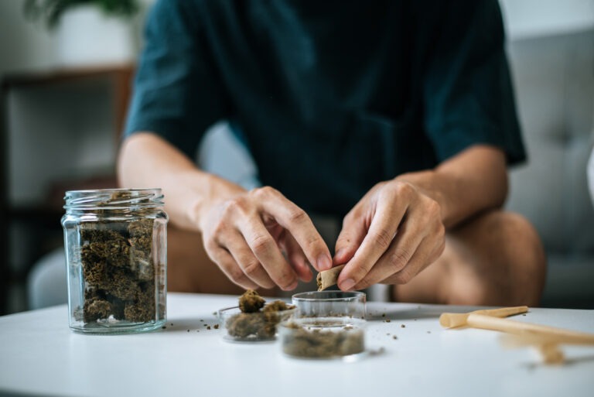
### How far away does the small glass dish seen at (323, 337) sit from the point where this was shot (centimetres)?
About 71.8 cm.

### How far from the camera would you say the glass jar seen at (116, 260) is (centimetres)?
About 79.8 cm.

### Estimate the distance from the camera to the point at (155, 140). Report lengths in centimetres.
About 119.8 cm.

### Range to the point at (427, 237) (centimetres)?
About 87.3 cm.

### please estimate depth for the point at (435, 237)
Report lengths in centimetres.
About 87.8 cm.

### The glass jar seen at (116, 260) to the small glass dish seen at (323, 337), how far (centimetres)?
About 20.0 cm.

